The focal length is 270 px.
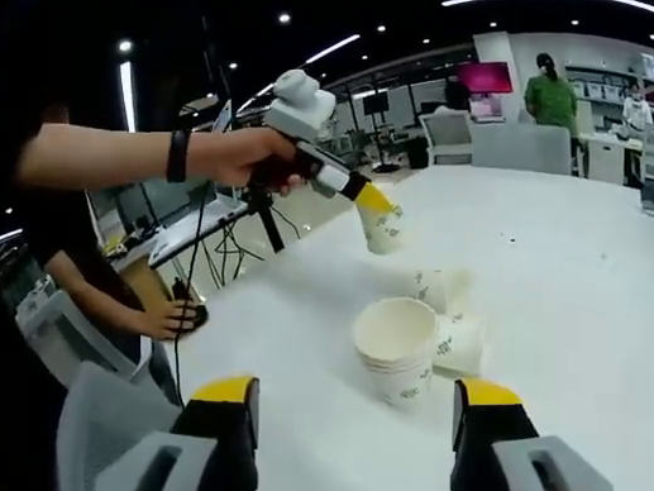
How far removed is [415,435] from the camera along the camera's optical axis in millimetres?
198

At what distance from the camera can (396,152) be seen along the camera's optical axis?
14.614 ft

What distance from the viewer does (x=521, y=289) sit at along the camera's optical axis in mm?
319

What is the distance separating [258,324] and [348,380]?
0.21 metres

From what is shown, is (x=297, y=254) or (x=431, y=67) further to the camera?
(x=431, y=67)

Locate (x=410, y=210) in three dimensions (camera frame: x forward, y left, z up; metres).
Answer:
(0.704, -0.229, 0.097)

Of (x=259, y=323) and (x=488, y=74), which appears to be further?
(x=488, y=74)

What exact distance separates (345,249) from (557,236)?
47.4 cm

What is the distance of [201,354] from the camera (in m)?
0.39

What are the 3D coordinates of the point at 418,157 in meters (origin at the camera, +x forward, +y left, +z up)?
(3.882, -1.417, 1.411)

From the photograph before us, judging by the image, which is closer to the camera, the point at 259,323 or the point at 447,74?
the point at 259,323

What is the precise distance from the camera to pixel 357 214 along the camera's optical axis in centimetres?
78.3

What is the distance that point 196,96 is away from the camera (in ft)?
12.35

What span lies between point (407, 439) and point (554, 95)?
7.796 ft

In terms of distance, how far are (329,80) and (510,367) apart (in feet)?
19.79

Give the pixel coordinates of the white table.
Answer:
(607, 306)

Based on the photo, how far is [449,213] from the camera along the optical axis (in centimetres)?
62.4

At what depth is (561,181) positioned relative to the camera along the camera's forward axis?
2.079 ft
